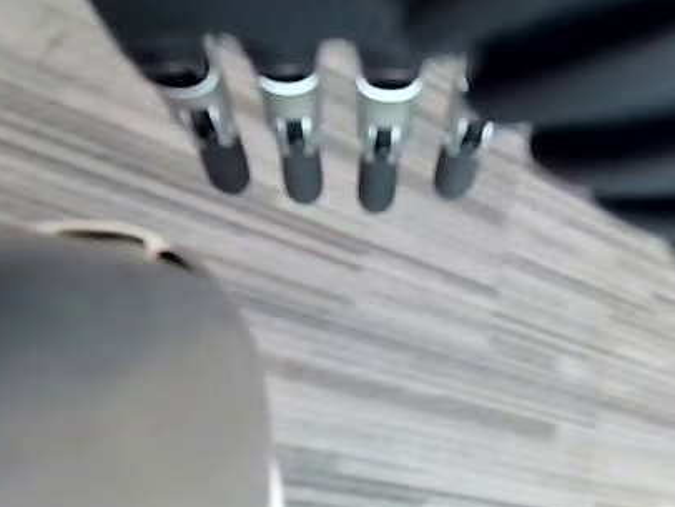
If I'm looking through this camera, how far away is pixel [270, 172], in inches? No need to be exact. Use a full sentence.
From the lens, pixel [270, 172] is about 27in away.
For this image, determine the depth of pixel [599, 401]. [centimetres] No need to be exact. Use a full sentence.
The estimated depth of pixel [599, 401] from the camera is 79cm.
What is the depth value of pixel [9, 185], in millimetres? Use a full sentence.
Measured from the camera, pixel [9, 185] is 581mm away.
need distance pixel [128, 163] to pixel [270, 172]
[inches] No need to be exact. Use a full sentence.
From pixel [128, 163] to pixel [270, 172] it is 7in.
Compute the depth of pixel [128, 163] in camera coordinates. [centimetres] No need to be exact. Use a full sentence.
The estimated depth of pixel [128, 163] from the camera is 63cm.
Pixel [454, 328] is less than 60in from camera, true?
Yes
